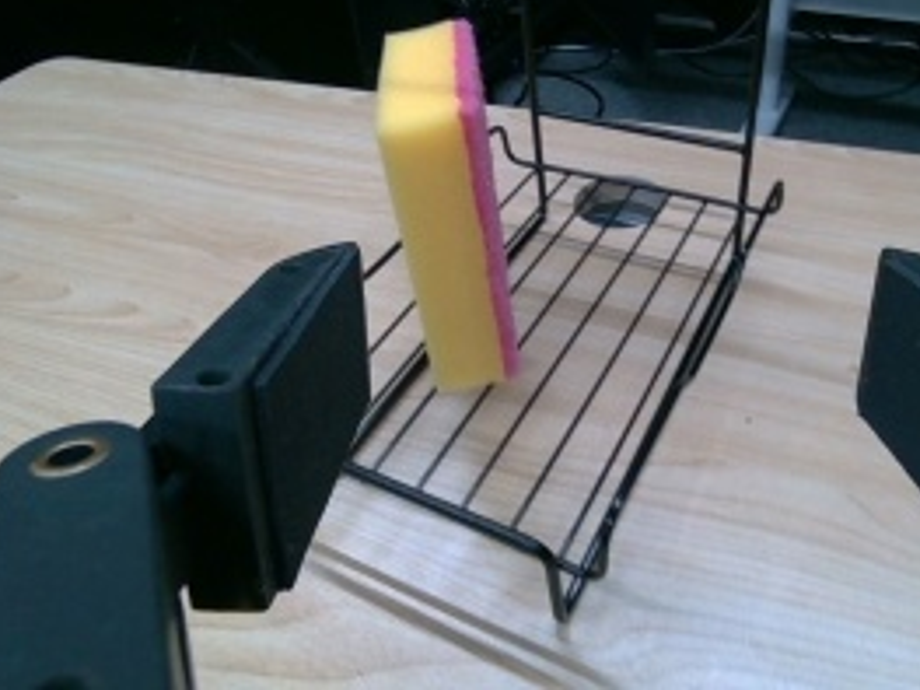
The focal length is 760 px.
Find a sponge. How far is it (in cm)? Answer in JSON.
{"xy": [432, 103], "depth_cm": 21.3}
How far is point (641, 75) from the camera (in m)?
1.905
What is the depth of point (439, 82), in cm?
22.1
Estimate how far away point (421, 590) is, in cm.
25.5
